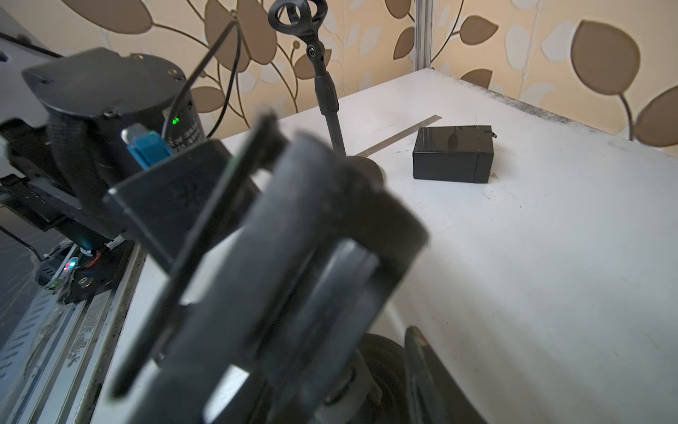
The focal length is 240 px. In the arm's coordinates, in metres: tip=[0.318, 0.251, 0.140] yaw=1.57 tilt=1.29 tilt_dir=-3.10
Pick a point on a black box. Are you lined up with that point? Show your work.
Black box: pixel (453, 153)
Spot straight below the gripper: (373, 411)
Gap right in the picture ≈ 0.130 m
Gap up in the picture ≈ 0.242 m
Picture right, in the arm's axes = (cos(yaw), sin(yaw)) = (cos(1.57), sin(1.57)) = (0.001, 1.000)
Picture up, in the arm's axes = (-sin(yaw), cos(yaw)) = (-1.000, 0.001)
Move = gap right × picture right + gap up × picture up = 0.130 × (0.001, 1.000) + 0.242 × (-1.000, 0.001) = (-0.242, 0.130) m
Goal = tip + move = (0.318, 0.251) + (-0.242, 0.130) = (0.076, 0.381) m
Length of the move = √((-0.242)² + 0.130²) = 0.275 m
Lined up (within 0.02 m)? 0.275 ≥ 0.02, so no
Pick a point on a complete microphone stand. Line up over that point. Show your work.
Complete microphone stand: pixel (302, 27)
Spot straight below the gripper: (373, 411)
Gap right in the picture ≈ -0.035 m
Gap up in the picture ≈ 0.263 m
Picture right, in the arm's axes = (cos(yaw), sin(yaw)) = (cos(1.57), sin(1.57)) = (0.001, 1.000)
Picture up, in the arm's axes = (-sin(yaw), cos(yaw)) = (-1.000, 0.001)
Move = gap right × picture right + gap up × picture up = -0.035 × (0.001, 1.000) + 0.263 × (-1.000, 0.001) = (-0.263, -0.035) m
Goal = tip + move = (0.318, 0.251) + (-0.263, -0.035) = (0.055, 0.216) m
Length of the move = √((-0.263)² + (-0.035)²) = 0.265 m
Lined up to begin with (within 0.02 m)? 0.265 ≥ 0.02, so no
